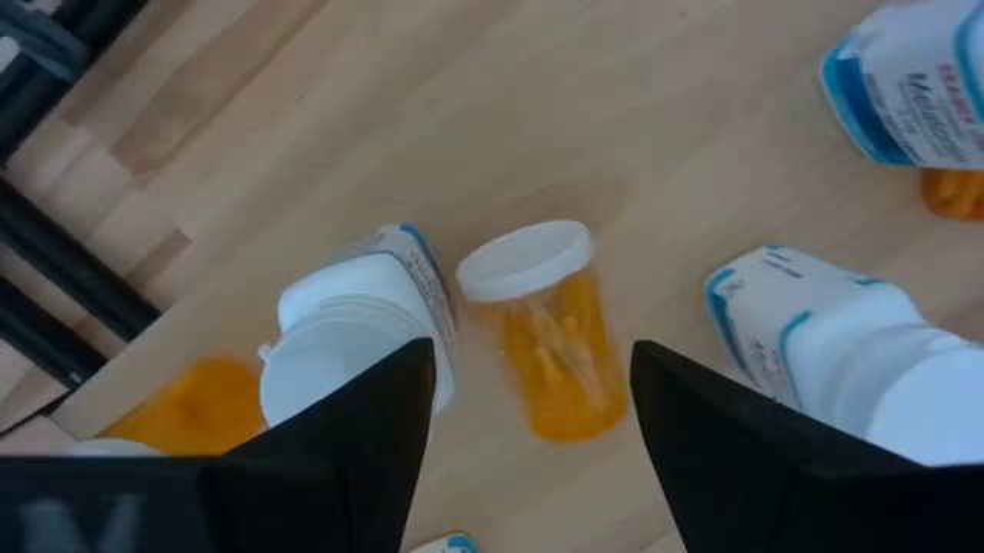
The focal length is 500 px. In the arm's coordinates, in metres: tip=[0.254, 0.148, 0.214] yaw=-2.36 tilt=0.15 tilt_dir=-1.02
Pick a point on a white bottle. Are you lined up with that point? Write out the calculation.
White bottle: at (838, 351)
Where the gripper would land: (524, 316)
Offset right in the picture ≈ 0.083 m
Offset up in the picture ≈ -0.005 m
Picture right, in the arm's axes = (cos(yaw), sin(yaw)) = (cos(-2.36), sin(-2.36)) = (-0.710, -0.704)
Picture up, in the arm's axes = (-sin(yaw), cos(yaw)) = (0.704, -0.710)
Move = offset right * picture right + offset up * picture up = 0.083 * (-0.710, -0.704) + (-0.005) * (0.704, -0.710) = (-0.062, -0.055) m
Goal = tip + move = (0.254, 0.148) + (-0.062, -0.055) = (0.192, 0.093) m
Length of the move = sqrt((-0.062)^2 + (-0.055)^2) = 0.083 m
Lined up (within 0.02 m)? 0.083 >= 0.02, so no
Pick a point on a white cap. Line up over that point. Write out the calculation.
White cap: at (525, 261)
Where the gripper would land: (524, 316)
Offset right in the picture ≈ 0.001 m
Offset up in the picture ≈ 0.016 m
Picture right, in the arm's axes = (cos(yaw), sin(yaw)) = (cos(-2.36), sin(-2.36)) = (-0.710, -0.704)
Picture up, in the arm's axes = (-sin(yaw), cos(yaw)) = (0.704, -0.710)
Move = offset right * picture right + offset up * picture up = 0.001 * (-0.710, -0.704) + 0.016 * (0.704, -0.710) = (0.011, -0.012) m
Goal = tip + move = (0.254, 0.148) + (0.011, -0.012) = (0.265, 0.136) m
Length of the move = sqrt(0.011^2 + (-0.012)^2) = 0.016 m
Lined up before moving (within 0.02 m)? 0.016 < 0.02, so yes
